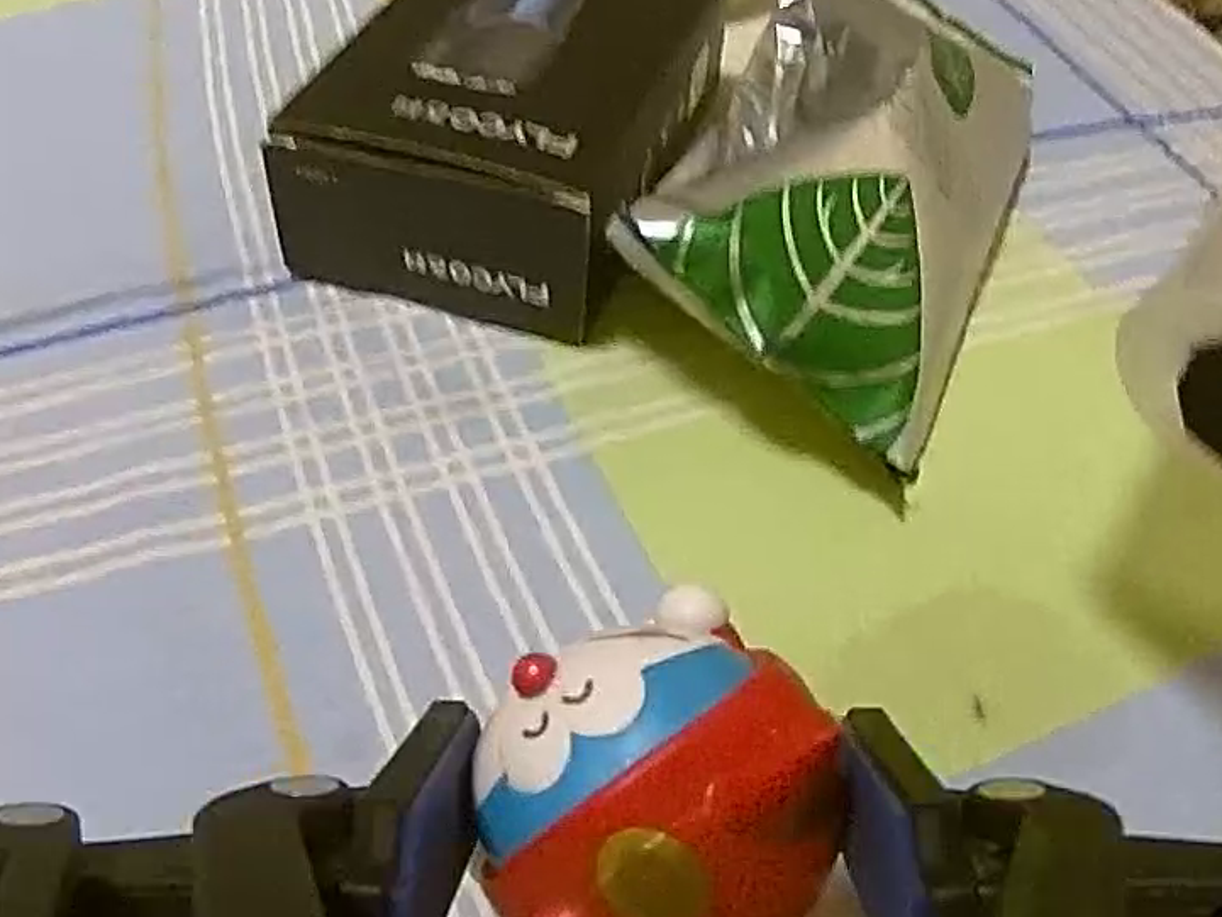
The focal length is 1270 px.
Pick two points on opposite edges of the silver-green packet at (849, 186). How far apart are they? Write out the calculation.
True size ≈ 8.2 cm
Edge pixels: (721, 94), (982, 282)
Apparent size = √((982 - 721)² + (282 - 94)²) = 322 px
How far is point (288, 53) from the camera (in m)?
0.374
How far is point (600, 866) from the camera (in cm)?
12.2
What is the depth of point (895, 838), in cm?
11.0
